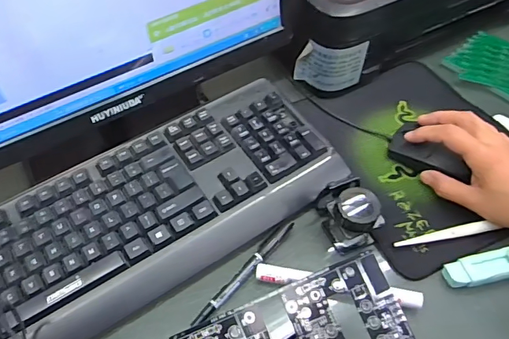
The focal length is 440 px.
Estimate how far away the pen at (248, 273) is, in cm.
40.9
